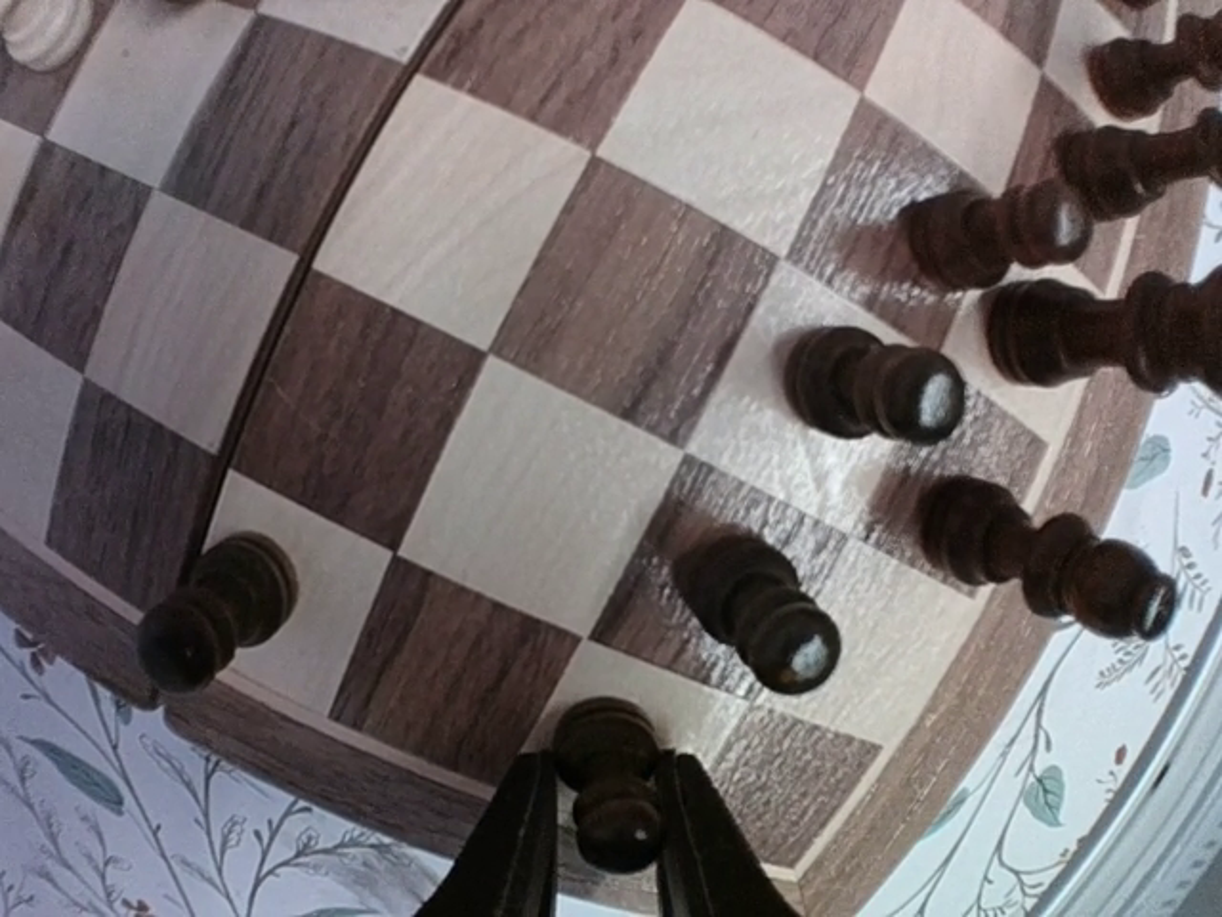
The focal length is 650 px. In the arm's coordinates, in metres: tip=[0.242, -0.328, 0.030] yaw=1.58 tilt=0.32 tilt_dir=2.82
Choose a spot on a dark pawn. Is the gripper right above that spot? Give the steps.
Dark pawn: pixel (608, 746)
Where the gripper would land: (607, 778)
Gap right in the image: about -0.001 m
Gap up in the image: about 0.011 m
Image right, in the arm's axes = (cos(yaw), sin(yaw)) = (cos(1.58), sin(1.58)) = (-0.009, 1.000)
Image up, in the arm's axes = (-sin(yaw), cos(yaw)) = (-1.000, -0.009)
Move = gap right * image right + gap up * image up = -0.001 * (-0.009, 1.000) + 0.011 * (-1.000, -0.009) = (-0.011, -0.001) m
Goal = tip + move = (0.242, -0.328) + (-0.011, -0.001) = (0.231, -0.329) m
Length of the move = sqrt((-0.011)^2 + (-0.001)^2) = 0.011 m
Lined up (within 0.02 m)? 0.011 < 0.02, so yes
